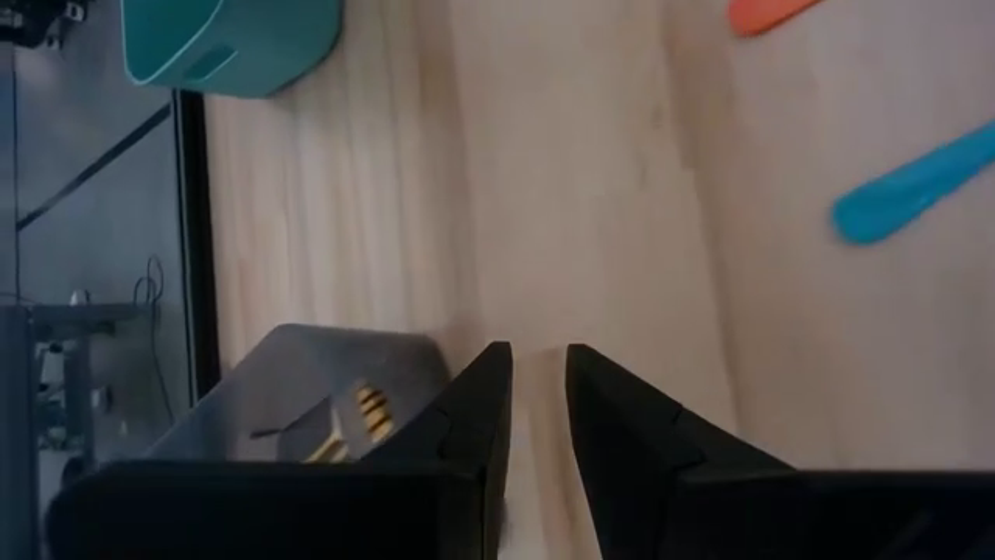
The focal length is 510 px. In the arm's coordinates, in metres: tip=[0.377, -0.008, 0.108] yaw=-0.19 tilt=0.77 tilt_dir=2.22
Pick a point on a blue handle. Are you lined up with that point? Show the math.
Blue handle: at (886, 203)
Going straight down, the gripper lands at: (691, 363)
Error right in the image ≈ 0.066 m
Error up in the image ≈ 0.052 m
Image right, in the arm's axes = (cos(yaw), sin(yaw)) = (cos(-0.19), sin(-0.19)) = (0.982, -0.189)
Image up, in the arm's axes = (-sin(yaw), cos(yaw)) = (0.189, 0.982)
Move = error right × image right + error up × image up = 0.066 × (0.982, -0.189) + 0.052 × (0.189, 0.982) = (0.075, 0.039) m
New position = tip + move = (0.377, -0.008) + (0.075, 0.039) = (0.452, 0.031) m
Distance to move = √(0.075² + 0.039²) = 0.085 m
Lined up (within 0.02 m)? 0.085 ≥ 0.02, so no
